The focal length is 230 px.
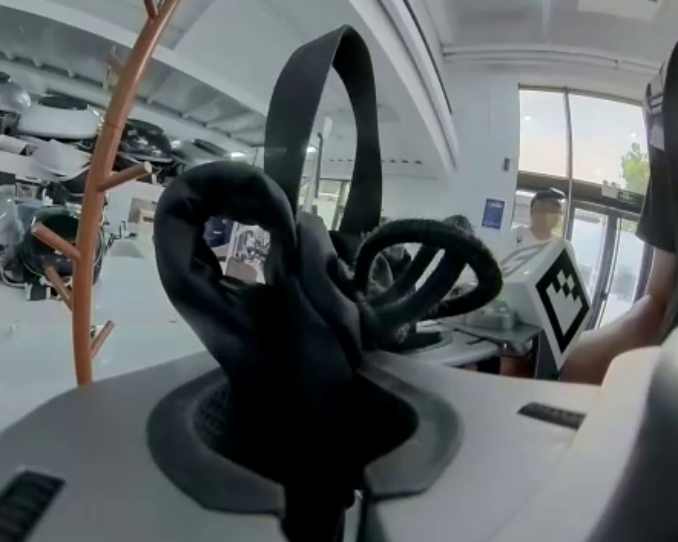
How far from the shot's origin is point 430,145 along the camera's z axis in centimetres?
249.4

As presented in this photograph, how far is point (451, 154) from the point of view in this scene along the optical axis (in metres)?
3.267

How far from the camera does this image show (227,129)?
1.141m

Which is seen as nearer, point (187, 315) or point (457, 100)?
point (187, 315)

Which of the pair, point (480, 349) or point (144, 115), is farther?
point (144, 115)

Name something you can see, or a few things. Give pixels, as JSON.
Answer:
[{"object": "thick padded strap", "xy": [253, 298]}]

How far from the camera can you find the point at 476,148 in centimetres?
343.8

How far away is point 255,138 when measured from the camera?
1.261 m

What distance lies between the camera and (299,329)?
88mm

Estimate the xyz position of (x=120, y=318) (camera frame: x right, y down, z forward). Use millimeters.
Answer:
(-722, 197, 586)

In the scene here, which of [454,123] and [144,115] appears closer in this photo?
[144,115]

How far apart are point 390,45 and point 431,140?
138.6 cm

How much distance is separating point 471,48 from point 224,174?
17.125 ft

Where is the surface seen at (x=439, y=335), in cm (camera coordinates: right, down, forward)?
(8.0, 5.2, 18.2)

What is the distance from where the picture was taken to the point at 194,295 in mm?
77

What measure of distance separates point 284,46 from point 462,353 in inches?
92.77

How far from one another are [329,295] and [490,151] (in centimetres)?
463.6

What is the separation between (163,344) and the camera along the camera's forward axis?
106.4cm
